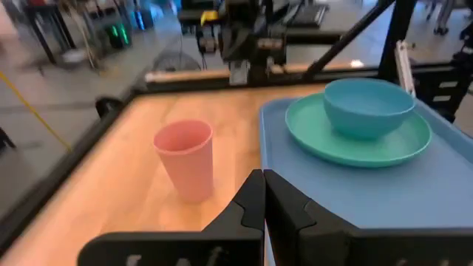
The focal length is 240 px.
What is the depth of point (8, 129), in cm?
220.7
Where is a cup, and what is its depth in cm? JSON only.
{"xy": [187, 159], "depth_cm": 30.1}
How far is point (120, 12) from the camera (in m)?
4.07
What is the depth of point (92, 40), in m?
3.59
